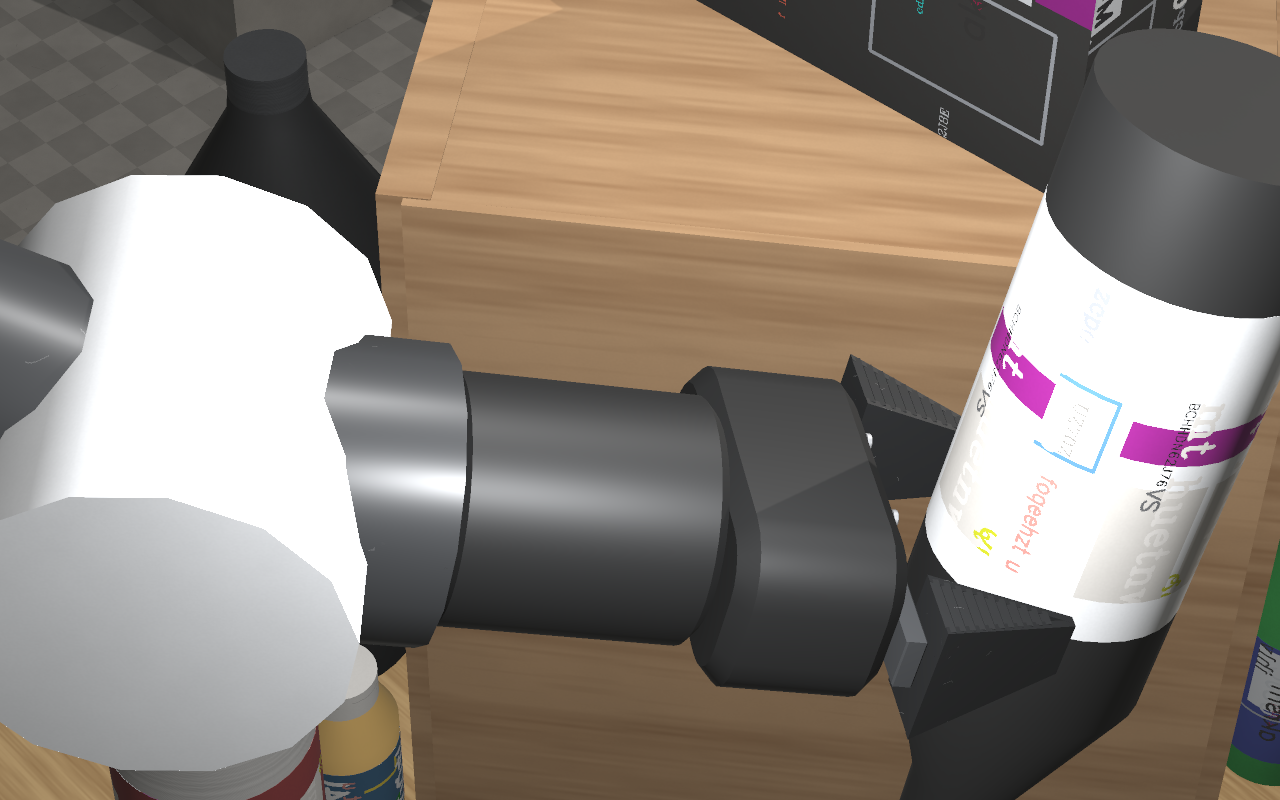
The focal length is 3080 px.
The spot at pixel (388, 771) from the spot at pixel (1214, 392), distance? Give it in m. 0.511m
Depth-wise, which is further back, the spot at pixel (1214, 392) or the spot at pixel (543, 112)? The spot at pixel (543, 112)
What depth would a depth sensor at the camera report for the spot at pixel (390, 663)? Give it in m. 1.316m
